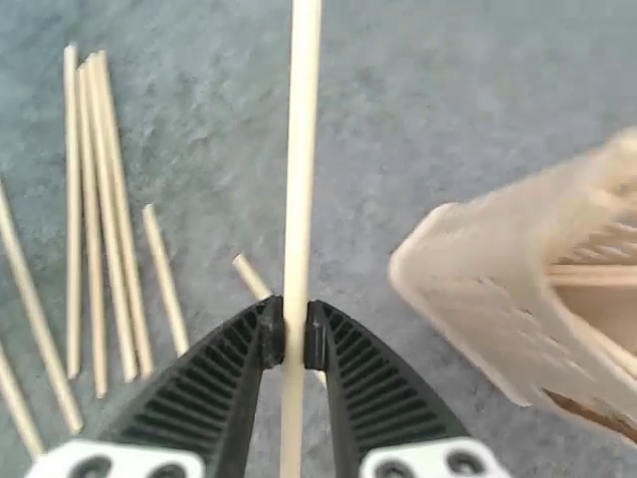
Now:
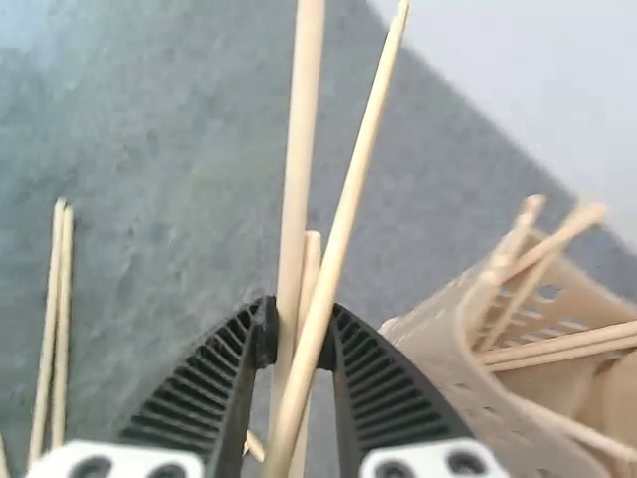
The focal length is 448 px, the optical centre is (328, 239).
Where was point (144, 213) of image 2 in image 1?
[161, 72]
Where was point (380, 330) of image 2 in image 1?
[421, 218]
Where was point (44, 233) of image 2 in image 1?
[53, 92]
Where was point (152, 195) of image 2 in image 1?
[169, 49]
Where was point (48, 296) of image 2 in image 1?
[65, 165]
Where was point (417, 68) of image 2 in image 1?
out of view
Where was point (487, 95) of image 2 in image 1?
out of view
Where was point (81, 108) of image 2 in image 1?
out of view
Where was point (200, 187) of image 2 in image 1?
[224, 41]
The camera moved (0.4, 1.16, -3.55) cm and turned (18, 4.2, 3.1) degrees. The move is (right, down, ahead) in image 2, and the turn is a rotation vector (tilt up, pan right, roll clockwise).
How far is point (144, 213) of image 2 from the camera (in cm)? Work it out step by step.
In image 1: (161, 72)
Lens distortion: small
Corrected for the turn = (161, 72) rotated by (-18, -4.2, -3.1) degrees = (129, 227)
Disparity in x = 129 - 144 = -15 px
Pixels from centre = 129 - 328 = -199 px
Depth = (focal length * move right - pixels from centre * move ahead) / disparity = (448 * 0.4 - (-199) * (-3.55)) / (-15) = (179.2 - 706.45) / (-15) = -527.25 / (-15) = 35.1 cm
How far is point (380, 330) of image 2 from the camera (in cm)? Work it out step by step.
In image 1: (421, 218)
Lens distortion: small
Corrected for the turn = (421, 218) rotated by (-18, -4.2, -3.1) degrees = (392, 357)
Disparity in y = 357 - 330 = 27 px
Pixels from centre = 357 - 239 = 118 px
Depth = (focal length * move down - pixels from centre * move ahead) / disparity = (448 * 1.16 - 118 * (-3.55)) / 27 = (519.68 - (-418.9)) / 27 = 938.58 / 27 = 34.8 cm
